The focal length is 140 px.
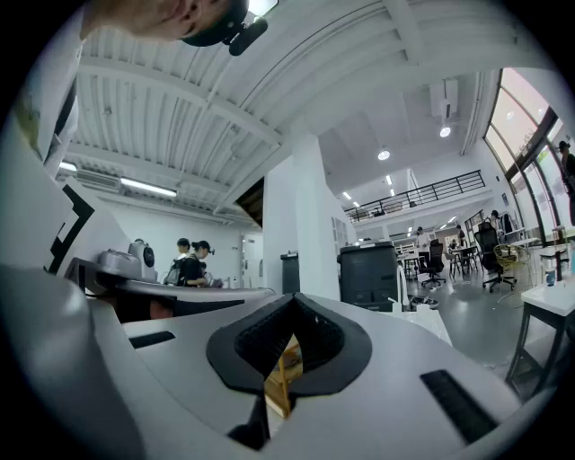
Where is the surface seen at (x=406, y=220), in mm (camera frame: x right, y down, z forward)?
(4529, -336, 4415)

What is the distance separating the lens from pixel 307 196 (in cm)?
110.0

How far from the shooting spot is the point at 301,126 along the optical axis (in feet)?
4.492

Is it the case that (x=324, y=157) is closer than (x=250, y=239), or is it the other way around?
(x=250, y=239)

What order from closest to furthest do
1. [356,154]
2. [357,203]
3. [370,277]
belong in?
1. [370,277]
2. [356,154]
3. [357,203]

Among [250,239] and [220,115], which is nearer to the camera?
[220,115]

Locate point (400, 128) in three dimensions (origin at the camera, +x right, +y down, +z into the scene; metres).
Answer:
(3.564, -3.321, 3.109)

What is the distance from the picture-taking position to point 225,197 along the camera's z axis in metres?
2.849

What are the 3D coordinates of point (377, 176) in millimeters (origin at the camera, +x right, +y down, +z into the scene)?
(3659, -2235, 5000)

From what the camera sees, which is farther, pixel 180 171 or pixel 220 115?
pixel 180 171

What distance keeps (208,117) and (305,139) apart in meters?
1.294

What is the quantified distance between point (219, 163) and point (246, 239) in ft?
7.749

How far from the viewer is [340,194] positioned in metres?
6.048

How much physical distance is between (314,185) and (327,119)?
898 millimetres

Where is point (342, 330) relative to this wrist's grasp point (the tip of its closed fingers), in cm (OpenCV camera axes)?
(3.2, -0.3, -5.1)

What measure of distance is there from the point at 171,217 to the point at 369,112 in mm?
6460

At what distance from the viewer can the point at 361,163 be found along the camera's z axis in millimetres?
4821

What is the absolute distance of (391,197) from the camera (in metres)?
4.983

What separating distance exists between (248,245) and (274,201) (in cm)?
239.5

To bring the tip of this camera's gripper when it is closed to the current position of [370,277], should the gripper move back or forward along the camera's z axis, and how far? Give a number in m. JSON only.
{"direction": "forward", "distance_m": 0.951}

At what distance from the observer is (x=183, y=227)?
10.717ft

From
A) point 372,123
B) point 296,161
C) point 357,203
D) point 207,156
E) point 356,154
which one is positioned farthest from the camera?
point 357,203

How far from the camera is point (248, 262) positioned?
12.426ft

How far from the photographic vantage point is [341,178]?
5.536 meters

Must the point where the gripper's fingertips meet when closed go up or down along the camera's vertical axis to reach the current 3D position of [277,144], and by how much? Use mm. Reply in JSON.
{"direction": "up", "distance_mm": 1164}

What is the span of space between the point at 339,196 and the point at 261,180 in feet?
15.127

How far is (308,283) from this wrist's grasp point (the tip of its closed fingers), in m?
0.930
